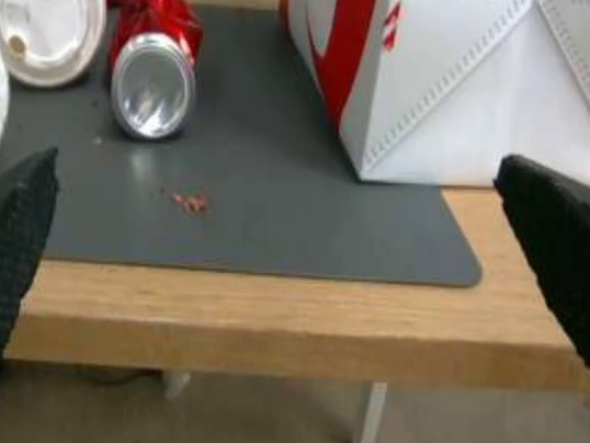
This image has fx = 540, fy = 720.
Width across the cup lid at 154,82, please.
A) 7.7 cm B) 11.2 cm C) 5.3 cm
C) 5.3 cm
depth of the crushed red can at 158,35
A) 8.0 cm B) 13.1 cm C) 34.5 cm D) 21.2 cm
C) 34.5 cm
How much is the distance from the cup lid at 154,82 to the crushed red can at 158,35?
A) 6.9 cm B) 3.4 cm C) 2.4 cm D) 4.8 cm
C) 2.4 cm
